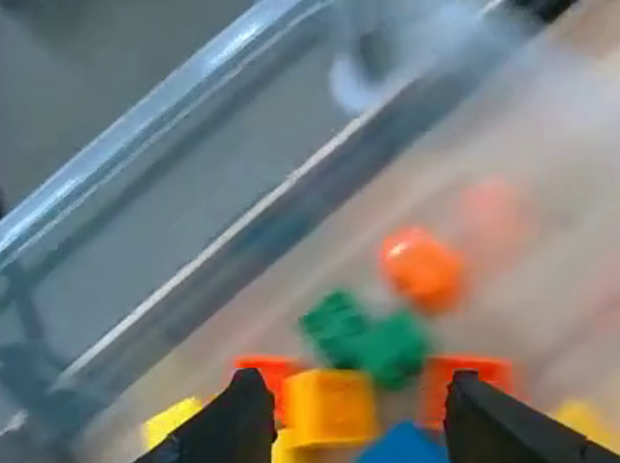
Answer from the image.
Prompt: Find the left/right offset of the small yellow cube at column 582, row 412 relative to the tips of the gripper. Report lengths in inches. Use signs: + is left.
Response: -3.6

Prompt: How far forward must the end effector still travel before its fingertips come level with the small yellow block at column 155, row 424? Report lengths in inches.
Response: 5.3

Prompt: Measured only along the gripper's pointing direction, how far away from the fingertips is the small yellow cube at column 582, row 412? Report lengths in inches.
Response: 3.0

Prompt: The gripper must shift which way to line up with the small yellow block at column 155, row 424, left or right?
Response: left

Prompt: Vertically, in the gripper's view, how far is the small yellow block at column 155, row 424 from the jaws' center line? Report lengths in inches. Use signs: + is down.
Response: 3.7

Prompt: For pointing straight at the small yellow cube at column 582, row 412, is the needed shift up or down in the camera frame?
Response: down

